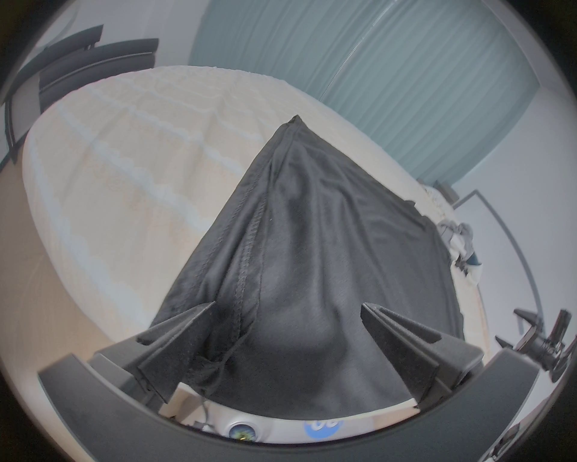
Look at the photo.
Is the point at column 224, row 114 out past 8.5 cm from the camera?
(A) Yes
(B) No
Answer:
(A) Yes
I need the actual distance from the point at column 214, row 94 to the point at column 400, row 230, not the on-screen one.
(A) 14 cm
(B) 25 cm
(C) 45 cm
Answer:
(C) 45 cm
What's the spatial distance between the point at column 250, row 147 and the point at column 224, row 114?
(A) 14 cm
(B) 10 cm
Answer:
(B) 10 cm
Tell me if the point at column 214, row 94 is nearer to the camera than 41 cm.
(A) Yes
(B) No
Answer:
(A) Yes
Which is the closer of the two, the point at column 250, row 147 or the point at column 174, row 239?
(A) the point at column 174, row 239
(B) the point at column 250, row 147
Answer:
(A) the point at column 174, row 239
How much distance separates the camera from the point at column 393, row 198?
(A) 71 cm
(B) 33 cm
Answer:
(B) 33 cm
What is the depth separation between the point at column 182, row 288 and the point at column 400, row 230, the farther of the two?
(A) 18 cm
(B) 10 cm
(C) 3 cm
(D) 5 cm
Answer:
(A) 18 cm
Length of the straight line joining the point at column 182, row 288 and the point at column 393, row 198?
(A) 27 cm
(B) 101 cm
(C) 65 cm
(D) 42 cm
Answer:
(D) 42 cm
